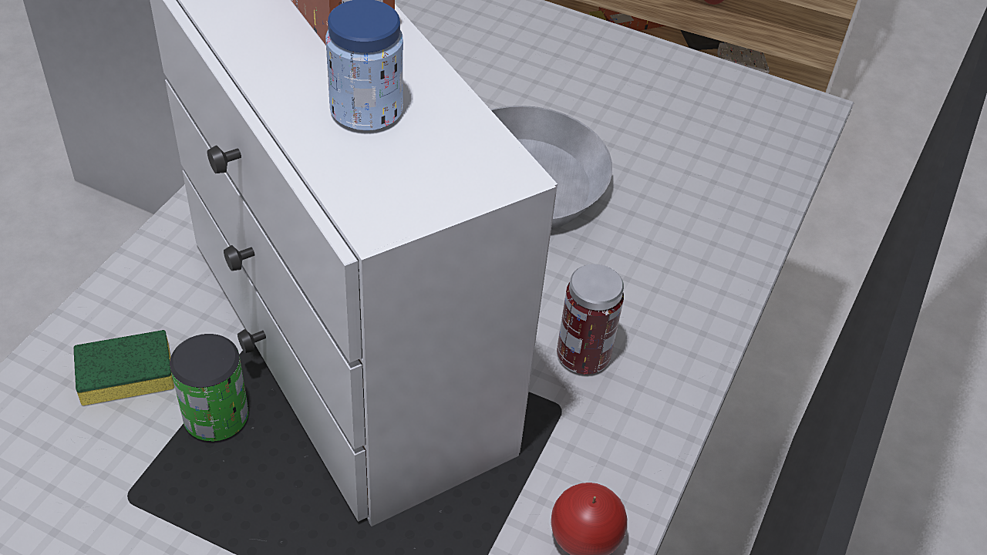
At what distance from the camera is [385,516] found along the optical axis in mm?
1225

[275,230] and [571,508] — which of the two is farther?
[571,508]

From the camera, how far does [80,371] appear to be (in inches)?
51.29

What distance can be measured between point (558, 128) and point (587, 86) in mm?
149

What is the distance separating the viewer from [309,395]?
3.959 feet

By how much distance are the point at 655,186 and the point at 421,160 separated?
69.2 centimetres

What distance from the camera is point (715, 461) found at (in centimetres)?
233.7

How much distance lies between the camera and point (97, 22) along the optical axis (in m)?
2.333

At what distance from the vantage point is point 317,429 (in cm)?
123.3

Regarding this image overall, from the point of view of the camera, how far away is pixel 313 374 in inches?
45.48

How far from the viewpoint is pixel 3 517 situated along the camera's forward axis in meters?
1.206

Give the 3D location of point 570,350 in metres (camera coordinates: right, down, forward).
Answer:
(0.093, 0.087, 1.355)

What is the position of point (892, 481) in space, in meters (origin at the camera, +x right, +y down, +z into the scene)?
(0.823, 0.421, 2.330)

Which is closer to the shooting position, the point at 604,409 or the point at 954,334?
the point at 604,409

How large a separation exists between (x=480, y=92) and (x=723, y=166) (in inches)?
15.27

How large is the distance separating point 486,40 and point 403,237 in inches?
38.22

